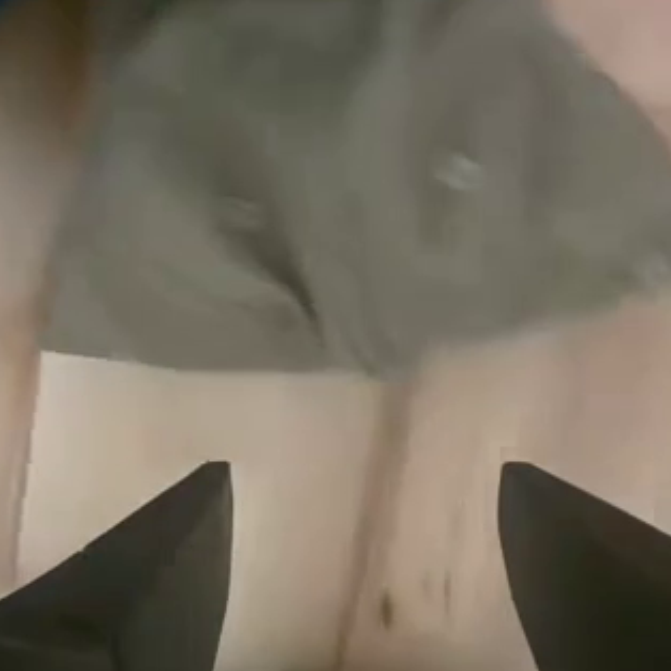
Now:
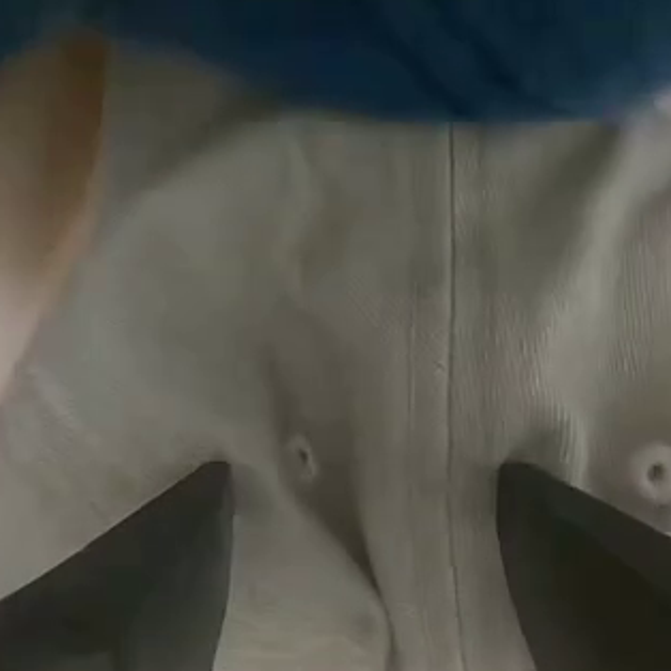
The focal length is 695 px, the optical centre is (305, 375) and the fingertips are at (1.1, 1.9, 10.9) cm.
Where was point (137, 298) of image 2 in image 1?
[138, 134]
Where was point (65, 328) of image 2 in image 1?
[93, 163]
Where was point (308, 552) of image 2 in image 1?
[249, 279]
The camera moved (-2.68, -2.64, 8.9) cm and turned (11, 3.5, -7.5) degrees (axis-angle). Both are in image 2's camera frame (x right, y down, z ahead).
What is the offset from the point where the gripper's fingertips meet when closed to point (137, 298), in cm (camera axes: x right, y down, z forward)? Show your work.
In image 1: (138, 134)
Lens distortion: small
Corrected for the turn = (138, 134) rotated by (-11, -3.5, 7.5) degrees = (125, 252)
Parallax in y = 252 - 298 = -46 px
Pixels from centre = 252 - 375 = -123 px
Depth = (focal length * move down - pixels from centre * move ahead) / parallax = (695 * (-2.64) - (-123) * 8.9) / (-46) = (-1834.8 - (-1094.7)) / (-46) = -740.1 / (-46) = 16.1 cm
Right of the camera = (x - centre x) * depth / focal length = (137 - 305) * 16.1 / 695 = -3.9 cm
Down from the camera = (y - centre y) * depth / focal length = (298 - 375) * 16.1 / 695 = -1.8 cm
Offset = (right, down, depth) - fingertips = (-3.9, -1.8, 16.1) - (1.1, 1.9, 10.9) = (-5.0, -3.7, 5.2) cm
Is that point where the fingertips would close? no
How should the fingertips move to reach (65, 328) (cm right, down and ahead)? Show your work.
In image 1: (93, 163)
Lens distortion: small
Corrected for the turn = (93, 163) rotated by (-11, -3.5, 7.5) degrees = (76, 272)
Parallax in y = 272 - 328 = -56 px
Pixels from centre = 272 - 375 = -103 px
Depth = (focal length * move down - pixels from centre * move ahead) / parallax = (695 * (-2.64) - (-103) * 8.9) / (-56) = (-1834.8 - (-916.7)) / (-56) = -918.1 / (-56) = 16.4 cm
Right of the camera = (x - centre x) * depth / focal length = (65 - 305) * 16.4 / 695 = -5.7 cm
Down from the camera = (y - centre y) * depth / focal length = (328 - 375) * 16.4 / 695 = -1.1 cm
Offset = (right, down, depth) - fingertips = (-5.7, -1.1, 16.4) - (1.1, 1.9, 10.9) = (-6.8, -3.0, 5.5) cm
Is that point where the fingertips would close? no
